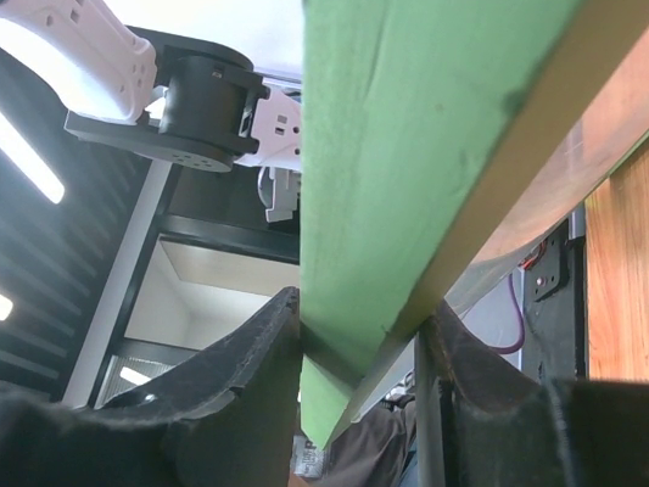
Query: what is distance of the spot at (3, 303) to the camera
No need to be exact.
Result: The spot at (3, 303) lies at roughly 3.12 m from the camera.
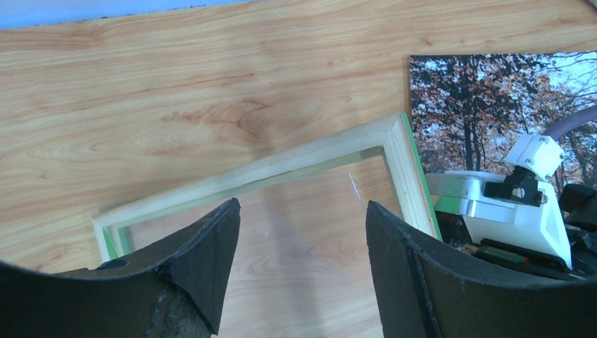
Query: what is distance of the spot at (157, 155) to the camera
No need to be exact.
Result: The spot at (157, 155) lies at roughly 0.36 m from the camera.
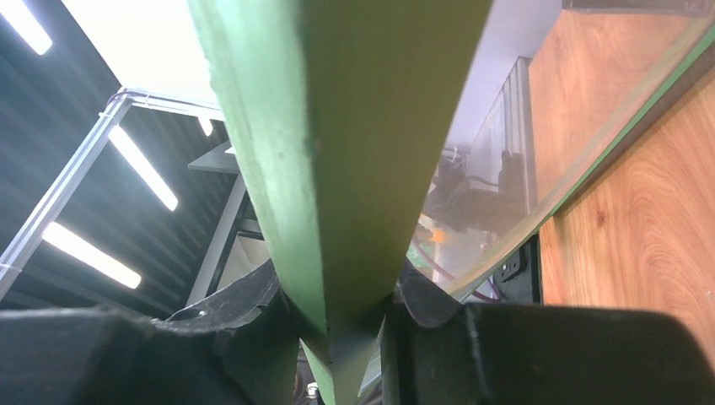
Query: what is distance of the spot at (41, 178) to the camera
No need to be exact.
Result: The spot at (41, 178) lies at roughly 2.32 m from the camera.
